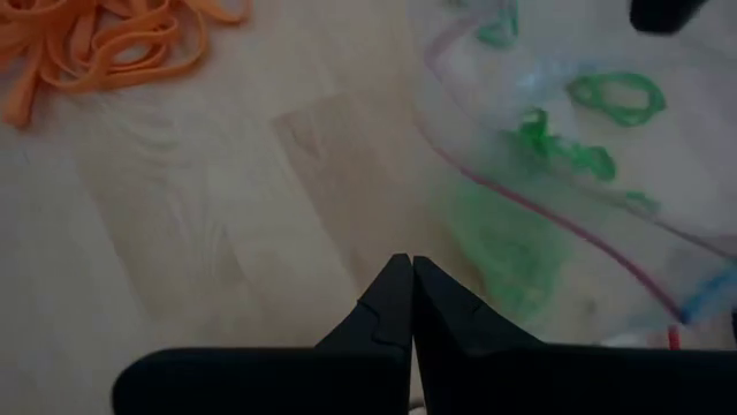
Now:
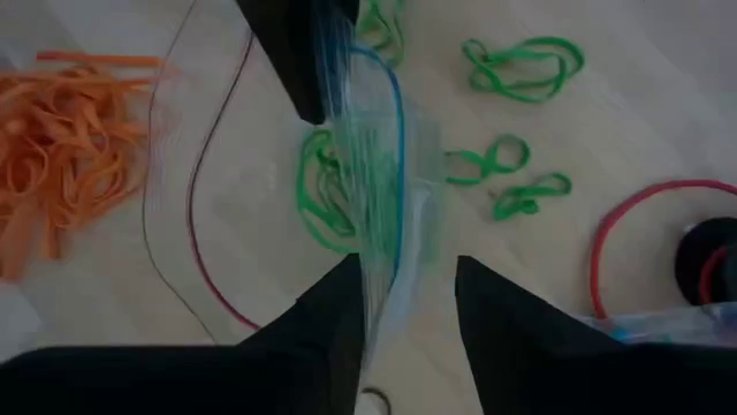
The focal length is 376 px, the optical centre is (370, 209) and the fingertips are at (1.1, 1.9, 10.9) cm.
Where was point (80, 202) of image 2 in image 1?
[93, 62]
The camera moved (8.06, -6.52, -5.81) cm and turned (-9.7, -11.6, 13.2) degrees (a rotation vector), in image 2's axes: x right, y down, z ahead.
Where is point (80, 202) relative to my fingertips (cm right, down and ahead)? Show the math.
Same point in image 1: (93, 62)
Lens distortion: small
With the camera's turn undone = (93, 62) rotated by (9.7, 11.6, -13.2) degrees = (153, 65)
Disparity in y = 65 - 202 = -137 px
Pixels from centre = 65 - 209 = -144 px
Depth = (focal length · move down - pixels from centre · move ahead) / disparity = (376 · (-6.52) - (-144) · (-5.81)) / (-137) = (-2451.52 - 836.64) / (-137) = -3288.16 / (-137) = 24.0 cm
Right of the camera ≈ -18.8 cm
Down from the camera ≈ -0.5 cm
From the fingertips = (right, down, depth) - fingertips = (-18.8, -0.5, 24.0) - (1.1, 1.9, 10.9) = (-19.9, -2.4, 13.1) cm
Would closing now pinch that exact spot? no
